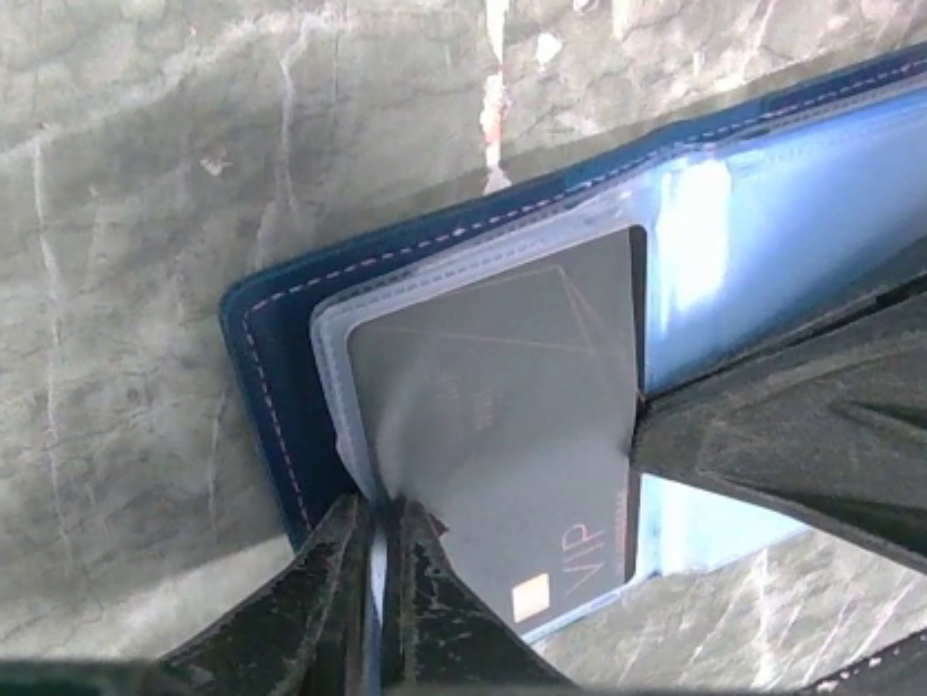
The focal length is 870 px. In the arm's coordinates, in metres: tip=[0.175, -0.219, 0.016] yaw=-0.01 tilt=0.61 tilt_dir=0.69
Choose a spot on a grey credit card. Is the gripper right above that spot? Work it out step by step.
Grey credit card: pixel (494, 385)
Where the gripper would land: (396, 490)
Gap right in the picture ≈ 0.013 m
Gap up in the picture ≈ 0.023 m
Picture right, in the arm's axes = (cos(yaw), sin(yaw)) = (cos(-0.01), sin(-0.01)) = (1.000, -0.010)
Picture up, in the arm's axes = (-sin(yaw), cos(yaw)) = (0.010, 1.000)
Move = gap right · picture right + gap up · picture up = 0.013 · (1.000, -0.010) + 0.023 · (0.010, 1.000) = (0.013, 0.023) m
Target = tip + move = (0.175, -0.219) + (0.013, 0.023) = (0.188, -0.196) m
Distance to move = √(0.013² + 0.023²) = 0.026 m
Lined up (within 0.02 m)? 0.026 ≥ 0.02, so no
